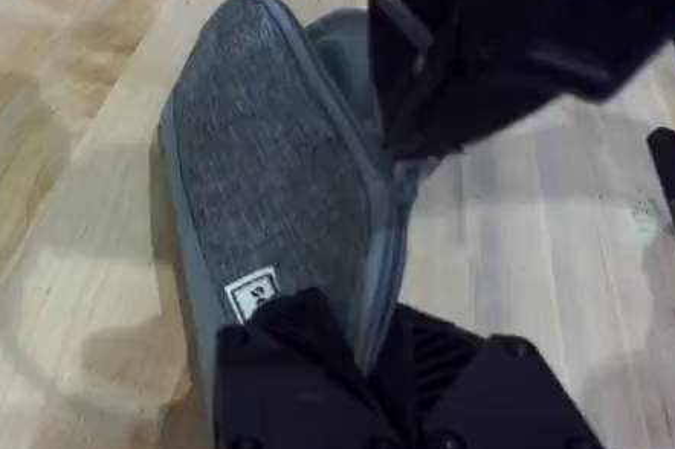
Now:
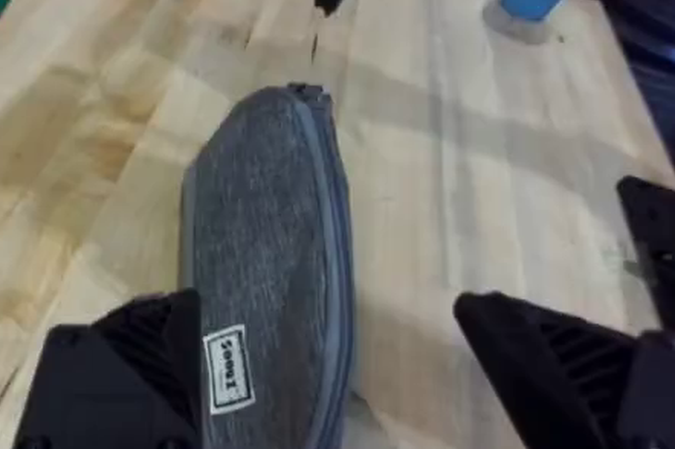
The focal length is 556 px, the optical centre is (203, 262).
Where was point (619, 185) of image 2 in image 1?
[650, 136]
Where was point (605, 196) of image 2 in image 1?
[635, 147]
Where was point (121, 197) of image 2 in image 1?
[100, 135]
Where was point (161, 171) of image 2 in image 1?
[146, 108]
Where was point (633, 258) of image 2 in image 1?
[665, 216]
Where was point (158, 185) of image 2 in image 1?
[142, 123]
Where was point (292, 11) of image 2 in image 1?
out of view
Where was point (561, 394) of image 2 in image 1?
on the gripper
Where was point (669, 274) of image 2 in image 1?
out of view
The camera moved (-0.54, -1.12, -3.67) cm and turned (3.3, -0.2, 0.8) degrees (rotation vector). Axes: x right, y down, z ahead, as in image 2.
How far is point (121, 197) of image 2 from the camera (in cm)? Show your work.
Match in image 1: (100, 135)
Lens distortion: small
With the camera's turn undone = (100, 135) rotated by (-3.3, 0.2, -0.8) degrees = (102, 170)
Parallax in y = 170 - 197 = -27 px
Pixels from centre = 170 - 262 = -92 px
Depth = (focal length * move down - pixels from centre * move ahead) / parallax = (556 * (-1.12) - (-92) * (-3.67)) / (-27) = (-622.72 - 337.64) / (-27) = -960.36 / (-27) = 35.6 cm
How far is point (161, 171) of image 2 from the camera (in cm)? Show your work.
Match in image 1: (146, 108)
Lens distortion: small
With the camera's turn undone = (146, 108) rotated by (-3.3, 0.2, -0.8) degrees = (147, 143)
Parallax in y = 143 - 171 = -28 px
Pixels from centre = 143 - 262 = -119 px
Depth = (focal length * move down - pixels from centre * move ahead) / parallax = (556 * (-1.12) - (-119) * (-3.67)) / (-28) = (-622.72 - 436.73) / (-28) = -1059.45 / (-28) = 37.8 cm
